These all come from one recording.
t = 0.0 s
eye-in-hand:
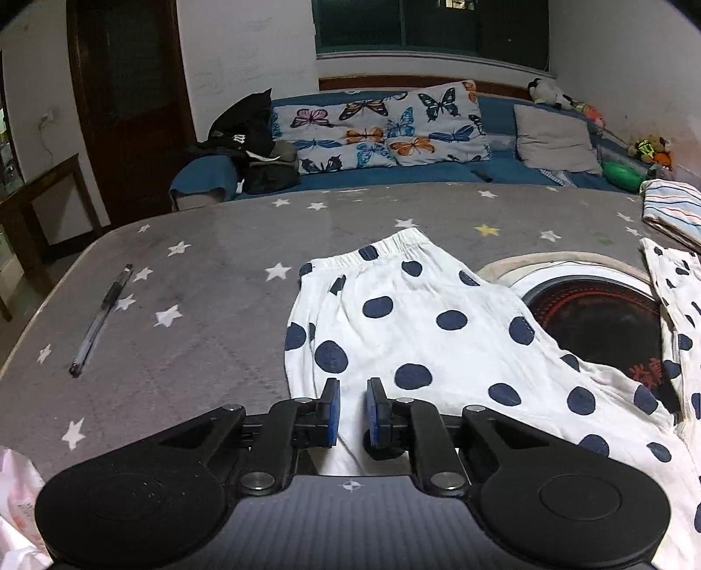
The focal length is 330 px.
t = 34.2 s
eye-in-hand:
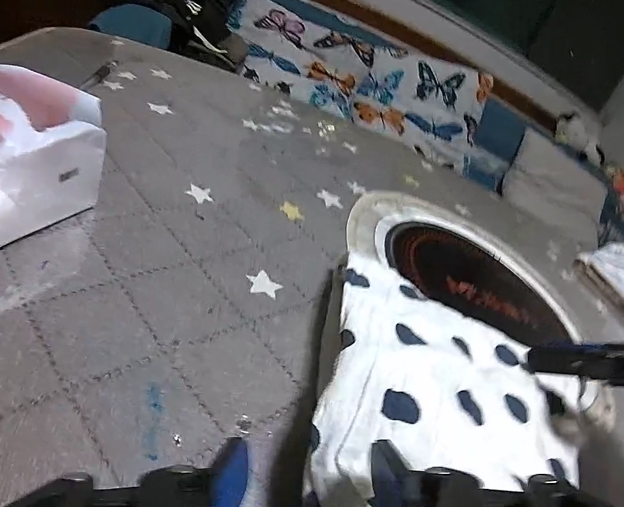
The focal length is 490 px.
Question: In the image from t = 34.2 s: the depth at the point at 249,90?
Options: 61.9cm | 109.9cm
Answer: 61.9cm

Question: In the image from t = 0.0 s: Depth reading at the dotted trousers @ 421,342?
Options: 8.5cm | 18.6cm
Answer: 18.6cm

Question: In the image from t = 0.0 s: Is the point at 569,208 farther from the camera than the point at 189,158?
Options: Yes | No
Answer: No

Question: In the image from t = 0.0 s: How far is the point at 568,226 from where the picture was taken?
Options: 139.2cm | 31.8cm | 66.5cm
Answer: 31.8cm

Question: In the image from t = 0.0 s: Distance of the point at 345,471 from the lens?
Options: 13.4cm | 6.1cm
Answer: 13.4cm

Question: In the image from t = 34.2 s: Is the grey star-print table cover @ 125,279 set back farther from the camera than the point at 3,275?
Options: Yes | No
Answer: Yes

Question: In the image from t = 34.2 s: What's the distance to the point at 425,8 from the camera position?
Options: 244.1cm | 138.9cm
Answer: 244.1cm

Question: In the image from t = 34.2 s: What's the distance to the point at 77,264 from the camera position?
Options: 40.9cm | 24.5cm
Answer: 24.5cm

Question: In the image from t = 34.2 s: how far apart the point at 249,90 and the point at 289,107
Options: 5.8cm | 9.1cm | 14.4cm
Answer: 5.8cm

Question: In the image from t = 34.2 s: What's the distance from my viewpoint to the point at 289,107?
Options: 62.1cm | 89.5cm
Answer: 62.1cm

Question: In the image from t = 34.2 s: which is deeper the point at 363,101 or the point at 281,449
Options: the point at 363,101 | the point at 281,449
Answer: the point at 363,101

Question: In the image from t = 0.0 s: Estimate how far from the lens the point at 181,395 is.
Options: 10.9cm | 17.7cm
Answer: 17.7cm

